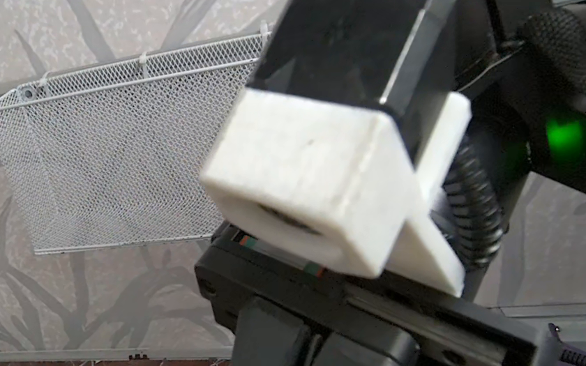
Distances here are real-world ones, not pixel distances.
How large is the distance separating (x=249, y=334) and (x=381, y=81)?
0.09 m

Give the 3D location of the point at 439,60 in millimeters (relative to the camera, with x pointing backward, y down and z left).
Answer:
(-101, -21, -25)

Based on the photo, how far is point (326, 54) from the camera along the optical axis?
9.5cm

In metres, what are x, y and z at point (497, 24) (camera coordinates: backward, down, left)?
(-0.202, -0.052, -0.068)

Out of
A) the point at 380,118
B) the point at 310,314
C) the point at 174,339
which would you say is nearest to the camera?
the point at 380,118

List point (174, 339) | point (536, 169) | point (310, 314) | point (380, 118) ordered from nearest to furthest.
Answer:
point (380, 118), point (310, 314), point (536, 169), point (174, 339)

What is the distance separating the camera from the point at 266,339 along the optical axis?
0.471 ft

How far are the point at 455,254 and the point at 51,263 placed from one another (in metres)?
0.65

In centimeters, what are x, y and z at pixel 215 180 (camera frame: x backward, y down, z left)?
(-9.0, -0.1, 1.5)

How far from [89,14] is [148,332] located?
17.53 inches

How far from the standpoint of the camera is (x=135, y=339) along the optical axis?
0.70 meters

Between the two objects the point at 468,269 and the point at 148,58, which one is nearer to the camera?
the point at 468,269

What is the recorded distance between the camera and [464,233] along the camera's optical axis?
145mm

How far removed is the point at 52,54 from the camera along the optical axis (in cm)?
54.0

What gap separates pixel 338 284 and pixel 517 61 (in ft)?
0.36

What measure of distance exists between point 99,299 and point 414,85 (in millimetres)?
690

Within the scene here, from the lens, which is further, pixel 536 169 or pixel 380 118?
pixel 536 169

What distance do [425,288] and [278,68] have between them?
0.277ft

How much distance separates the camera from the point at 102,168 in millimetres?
550

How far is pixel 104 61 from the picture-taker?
55.0 cm

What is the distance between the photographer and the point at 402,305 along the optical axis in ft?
0.51

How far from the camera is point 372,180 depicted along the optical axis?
86mm

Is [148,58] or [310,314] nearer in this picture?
[310,314]
